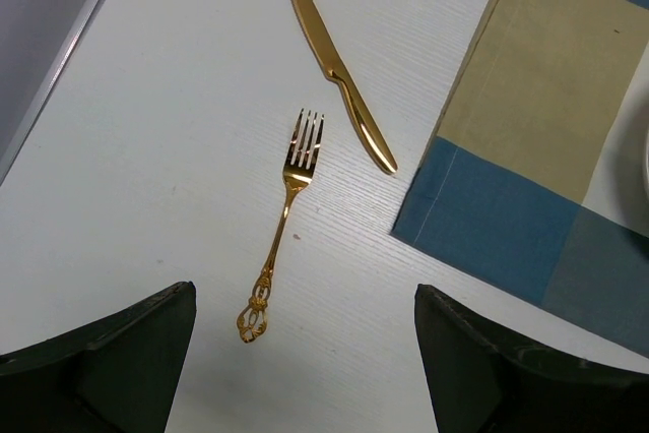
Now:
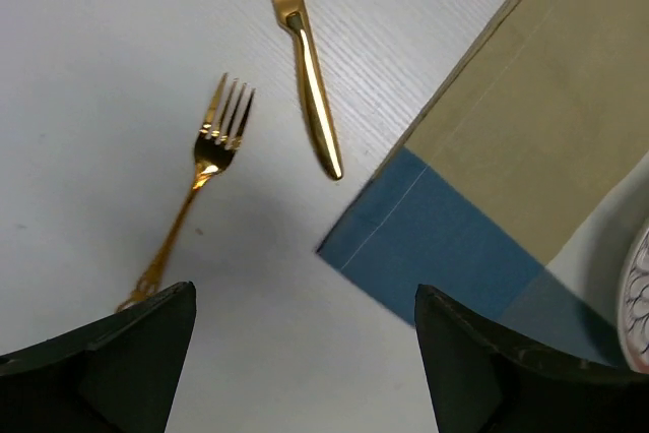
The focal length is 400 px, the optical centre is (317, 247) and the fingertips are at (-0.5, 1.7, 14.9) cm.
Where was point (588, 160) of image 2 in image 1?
[579, 116]
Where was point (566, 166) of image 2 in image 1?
[564, 124]
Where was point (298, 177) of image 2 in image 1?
[364, 178]
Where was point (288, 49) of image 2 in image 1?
[338, 95]
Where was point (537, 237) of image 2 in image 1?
[565, 182]
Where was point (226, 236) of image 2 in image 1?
[318, 235]
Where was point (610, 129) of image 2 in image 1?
[586, 92]
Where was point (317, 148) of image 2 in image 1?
[373, 154]
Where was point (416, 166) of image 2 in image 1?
[450, 148]
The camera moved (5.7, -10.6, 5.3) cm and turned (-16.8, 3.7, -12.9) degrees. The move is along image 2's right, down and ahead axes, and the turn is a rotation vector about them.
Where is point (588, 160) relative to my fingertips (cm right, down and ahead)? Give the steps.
Same point in image 1: (579, 116)
Lens distortion: small
With the camera's turn undone = (579, 116) rotated by (16.8, -3.7, 12.9) degrees = (611, 48)
Shift in y = 48 − 160 = -112 px
Pixels from centre = 48 − 247 = -199 px
Depth = (focal length × move down − pixels from centre × move ahead) / shift = (400 × (-10.6) − (-199) × 5.3) / (-112) = (-4240 − (-1054.7)) / (-112) = -3185.3 / (-112) = 28.4 cm
Right of the camera ≈ 19.5 cm
Down from the camera ≈ -6.3 cm
From the fingertips = (right, down, depth) − fingertips = (19.5, -6.3, 28.4) − (-0.5, 1.7, 14.9) = (20.0, -8.0, 13.5) cm
Between the fingers? no
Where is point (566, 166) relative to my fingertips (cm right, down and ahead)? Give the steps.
Same point in image 1: (564, 124)
Lens distortion: small
With the camera's turn undone = (564, 124) rotated by (16.8, -3.7, 12.9) degrees = (593, 53)
Shift in y = 53 − 166 = -113 px
Pixels from centre = 53 − 247 = -194 px
Depth = (focal length × move down − pixels from centre × move ahead) / shift = (400 × (-10.6) − (-194) × 5.3) / (-113) = (-4240 − (-1028.2)) / (-113) = -3211.8 / (-113) = 28.4 cm
Right of the camera ≈ 17.9 cm
Down from the camera ≈ -5.9 cm
From the fingertips = (right, down, depth) − fingertips = (17.9, -5.9, 28.4) − (-0.5, 1.7, 14.9) = (18.4, -7.6, 13.5) cm
Between the fingers? no
